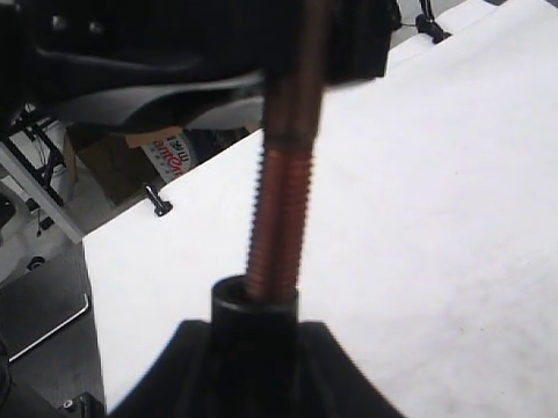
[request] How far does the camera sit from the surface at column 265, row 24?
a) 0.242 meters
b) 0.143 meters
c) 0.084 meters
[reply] c)
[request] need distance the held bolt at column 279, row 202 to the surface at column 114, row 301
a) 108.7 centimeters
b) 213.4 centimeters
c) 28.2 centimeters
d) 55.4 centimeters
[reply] d)
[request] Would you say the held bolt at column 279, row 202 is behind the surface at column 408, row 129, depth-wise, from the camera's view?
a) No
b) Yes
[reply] a)
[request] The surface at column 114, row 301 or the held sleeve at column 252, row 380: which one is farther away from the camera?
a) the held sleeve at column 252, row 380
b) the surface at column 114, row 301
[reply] b)
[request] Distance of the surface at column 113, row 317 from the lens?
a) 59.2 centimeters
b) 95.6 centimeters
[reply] a)
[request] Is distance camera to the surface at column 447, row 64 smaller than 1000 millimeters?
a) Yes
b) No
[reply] a)
